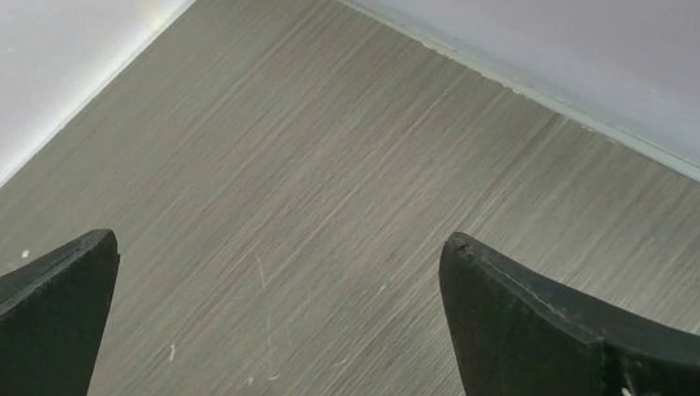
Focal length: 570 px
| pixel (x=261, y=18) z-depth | 57 centimetres |
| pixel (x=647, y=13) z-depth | 34 centimetres |
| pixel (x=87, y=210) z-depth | 52 centimetres |
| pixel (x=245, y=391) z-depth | 40 centimetres |
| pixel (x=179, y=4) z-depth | 63 centimetres |
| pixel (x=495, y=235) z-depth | 40 centimetres |
